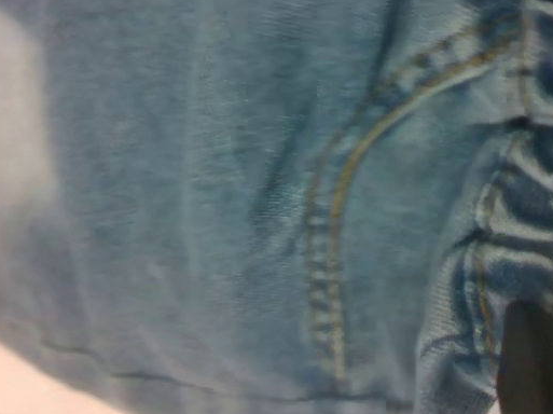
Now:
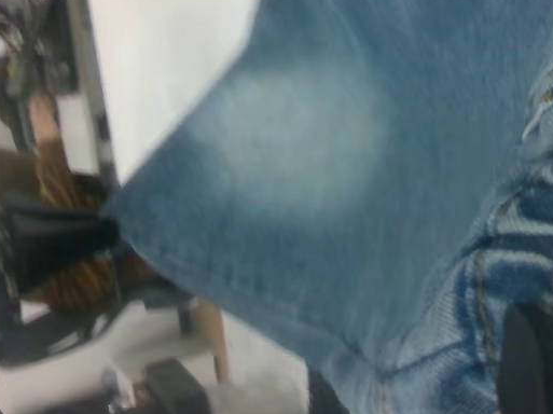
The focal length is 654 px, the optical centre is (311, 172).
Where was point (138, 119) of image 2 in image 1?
out of view
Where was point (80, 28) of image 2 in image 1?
out of view
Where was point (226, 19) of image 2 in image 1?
out of view
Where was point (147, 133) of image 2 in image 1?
out of view
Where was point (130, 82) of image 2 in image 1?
out of view
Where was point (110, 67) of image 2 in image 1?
out of view
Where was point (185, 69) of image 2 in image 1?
out of view
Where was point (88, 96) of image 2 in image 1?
out of view
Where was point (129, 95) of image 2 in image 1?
out of view
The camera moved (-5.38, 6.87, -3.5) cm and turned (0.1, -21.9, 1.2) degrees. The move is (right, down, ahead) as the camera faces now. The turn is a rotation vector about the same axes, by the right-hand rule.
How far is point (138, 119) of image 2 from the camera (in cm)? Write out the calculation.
In image 1: out of view, so can't triangulate
Depth ~ 75.8 cm
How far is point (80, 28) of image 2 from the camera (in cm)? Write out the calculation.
In image 1: out of view, so can't triangulate
Depth ~ 155.8 cm
